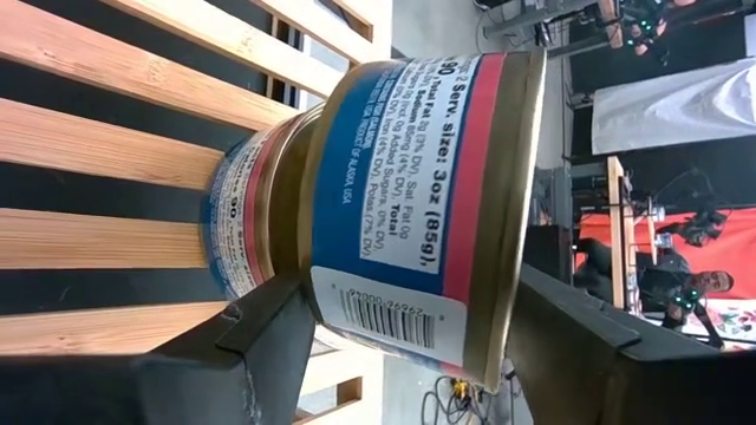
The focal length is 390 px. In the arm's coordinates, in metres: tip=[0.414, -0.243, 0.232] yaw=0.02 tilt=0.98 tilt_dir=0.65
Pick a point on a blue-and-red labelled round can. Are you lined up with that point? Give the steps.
Blue-and-red labelled round can: pixel (421, 155)
Going straight down, the gripper lands at: (269, 273)
Offset right in the image ≈ -0.030 m (measured parallel to the ground, though from here the point appears right of the landing spot)
Offset up in the image ≈ 0.025 m
Image right, in the arm's axes = (cos(yaw), sin(yaw)) = (cos(0.02), sin(0.02)) = (1.000, 0.020)
Image up, in the arm's axes = (-sin(yaw), cos(yaw)) = (-0.020, 1.000)
Move = offset right × image right + offset up × image up = -0.030 × (1.000, 0.020) + 0.025 × (-0.020, 1.000) = (-0.030, 0.024) m
Goal = tip + move = (0.414, -0.243) + (-0.030, 0.024) = (0.384, -0.219) m
Length of the move = √((-0.030)² + 0.024²) = 0.038 m
Lined up (within 0.02 m)? 0.038 ≥ 0.02, so no
